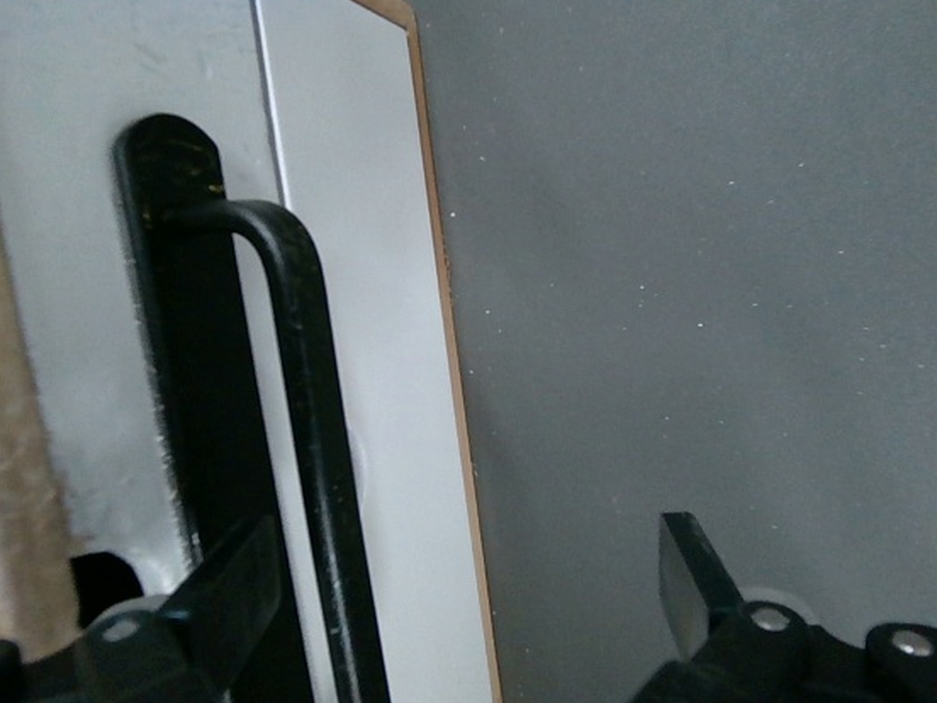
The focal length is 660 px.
Give the horizontal offset in the image from the fingertips to the black bar handle at (311, 406). Measure in centimeters. Digits only. Use signs: + is left.
Answer: 3.4
How far above or below the gripper's pointing line does the black bar handle at (311, 406) sit in the in-hand camera? Measure in centimeters. Digits only. Use signs: + is down.
Answer: -4.2
